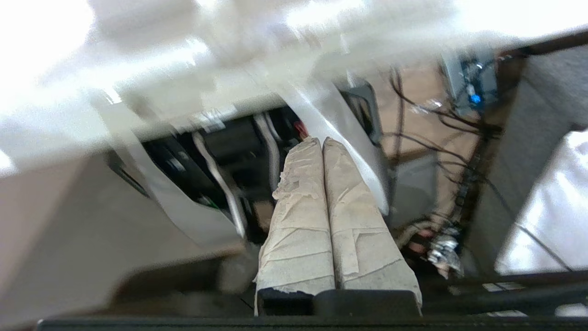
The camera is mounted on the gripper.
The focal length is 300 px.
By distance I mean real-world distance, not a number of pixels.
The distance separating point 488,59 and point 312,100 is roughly 44.2 centimetres.
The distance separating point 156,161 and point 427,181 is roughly 76.0 centimetres.
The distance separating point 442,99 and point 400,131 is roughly 12.7 centimetres.
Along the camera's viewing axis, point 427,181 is 90.2 centimetres out.
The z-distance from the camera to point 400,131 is 79.6 centimetres.
